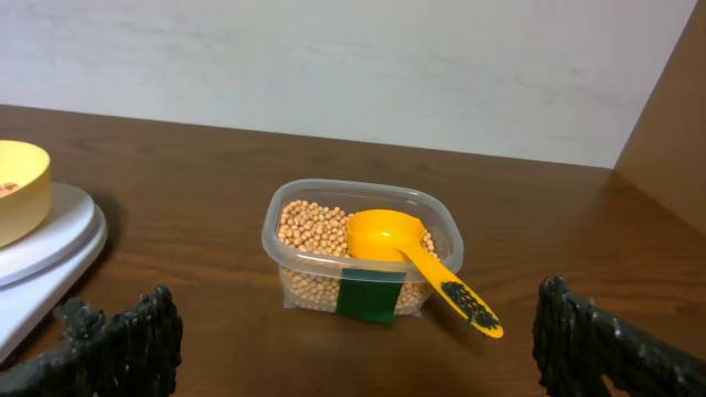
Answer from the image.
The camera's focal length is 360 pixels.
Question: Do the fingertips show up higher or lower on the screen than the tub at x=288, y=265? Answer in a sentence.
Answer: The fingertips are lower in the picture.

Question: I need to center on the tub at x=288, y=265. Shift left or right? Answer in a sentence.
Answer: That's left.

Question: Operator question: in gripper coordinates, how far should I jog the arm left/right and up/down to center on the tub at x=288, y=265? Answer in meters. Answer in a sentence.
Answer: Go 0.044 m to the left and 0.077 m down.

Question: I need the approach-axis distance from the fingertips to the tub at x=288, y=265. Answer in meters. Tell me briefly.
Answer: Approx. 0.137 m.

